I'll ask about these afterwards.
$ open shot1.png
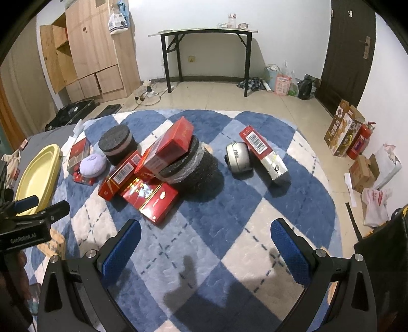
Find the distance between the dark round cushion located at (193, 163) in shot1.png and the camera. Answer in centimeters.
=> 19.8
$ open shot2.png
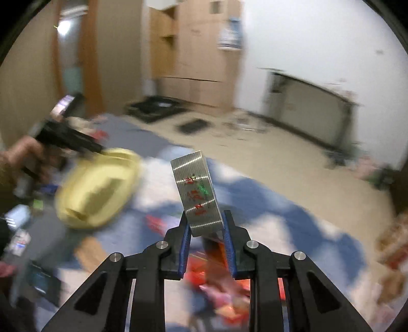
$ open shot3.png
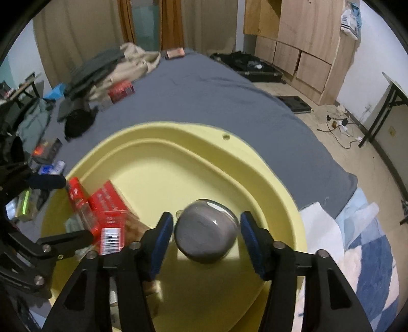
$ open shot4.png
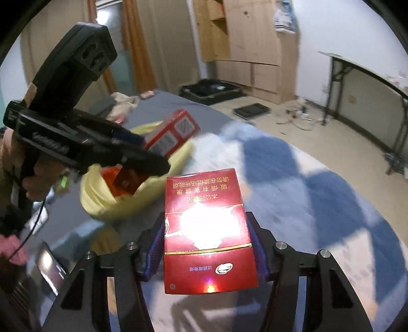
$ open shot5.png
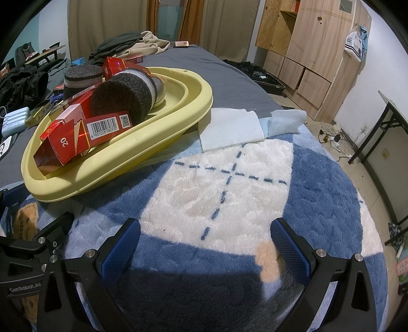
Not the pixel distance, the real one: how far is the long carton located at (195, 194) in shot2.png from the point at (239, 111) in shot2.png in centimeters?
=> 223.5
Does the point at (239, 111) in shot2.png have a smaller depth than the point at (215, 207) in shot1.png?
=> no
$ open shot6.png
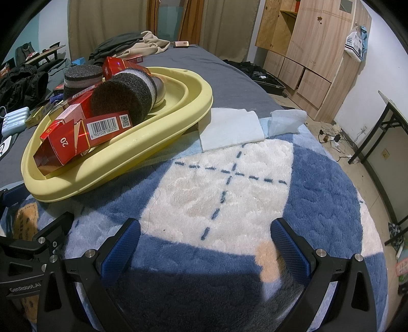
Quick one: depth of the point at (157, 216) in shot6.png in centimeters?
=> 11.1
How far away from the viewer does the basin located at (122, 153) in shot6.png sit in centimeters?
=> 10.4
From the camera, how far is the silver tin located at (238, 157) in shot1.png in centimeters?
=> 23.2
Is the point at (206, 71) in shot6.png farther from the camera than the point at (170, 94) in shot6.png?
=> yes
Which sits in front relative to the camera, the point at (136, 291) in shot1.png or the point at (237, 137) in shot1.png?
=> point at (136, 291) in shot1.png
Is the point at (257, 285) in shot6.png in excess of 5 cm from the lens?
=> yes
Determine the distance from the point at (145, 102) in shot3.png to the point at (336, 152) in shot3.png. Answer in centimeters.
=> 132.6
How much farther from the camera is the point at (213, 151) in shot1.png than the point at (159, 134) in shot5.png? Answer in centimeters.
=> 17.2
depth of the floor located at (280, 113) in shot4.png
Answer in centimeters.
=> 143.7
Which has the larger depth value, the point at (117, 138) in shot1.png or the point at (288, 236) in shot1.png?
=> point at (117, 138) in shot1.png
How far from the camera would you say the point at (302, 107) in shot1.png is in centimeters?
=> 151.2
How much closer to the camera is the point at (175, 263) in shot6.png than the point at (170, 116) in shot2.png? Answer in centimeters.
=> 187.3
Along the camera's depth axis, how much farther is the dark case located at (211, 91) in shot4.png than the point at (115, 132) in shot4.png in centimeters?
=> 150.1
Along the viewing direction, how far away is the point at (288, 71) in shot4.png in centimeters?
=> 134.8
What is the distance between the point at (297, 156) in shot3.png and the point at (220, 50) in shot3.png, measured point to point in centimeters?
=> 194.1
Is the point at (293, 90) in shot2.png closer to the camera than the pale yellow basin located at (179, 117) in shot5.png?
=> no
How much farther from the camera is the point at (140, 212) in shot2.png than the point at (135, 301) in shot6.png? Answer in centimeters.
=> 32.2
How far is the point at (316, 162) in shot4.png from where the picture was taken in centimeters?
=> 20.5
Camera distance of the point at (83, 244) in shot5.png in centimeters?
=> 9.1
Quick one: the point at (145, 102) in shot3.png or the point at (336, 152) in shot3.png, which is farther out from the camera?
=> point at (336, 152) in shot3.png
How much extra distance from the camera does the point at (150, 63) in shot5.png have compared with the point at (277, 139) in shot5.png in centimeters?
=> 19.0
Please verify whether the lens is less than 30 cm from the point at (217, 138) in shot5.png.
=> yes
